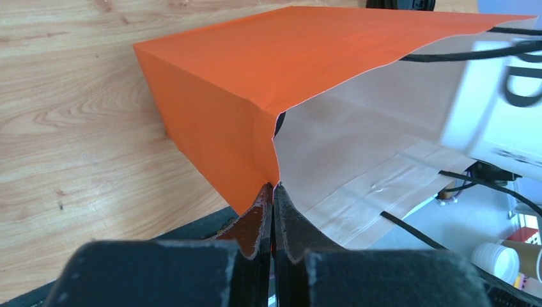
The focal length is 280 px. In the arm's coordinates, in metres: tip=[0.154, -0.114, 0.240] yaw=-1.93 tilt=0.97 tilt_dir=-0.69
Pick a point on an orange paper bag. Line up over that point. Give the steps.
Orange paper bag: at (300, 60)
Spot straight below the gripper: (194, 169)
Error right in the image ≈ 0.021 m
Error up in the image ≈ 0.075 m
Image right, in the arm's axes = (cos(yaw), sin(yaw)) = (cos(-1.93), sin(-1.93)) = (-0.352, -0.936)
Image up, in the arm's axes = (-sin(yaw), cos(yaw)) = (0.936, -0.352)
Move = error right × image right + error up × image up = 0.021 × (-0.352, -0.936) + 0.075 × (0.936, -0.352) = (0.063, -0.046) m
Goal = tip + move = (0.154, -0.114) + (0.063, -0.046) = (0.217, -0.160) m
Distance to move = √(0.063² + (-0.046)²) = 0.078 m
Lined up before moving (within 0.02 m)? 0.078 ≥ 0.02, so no
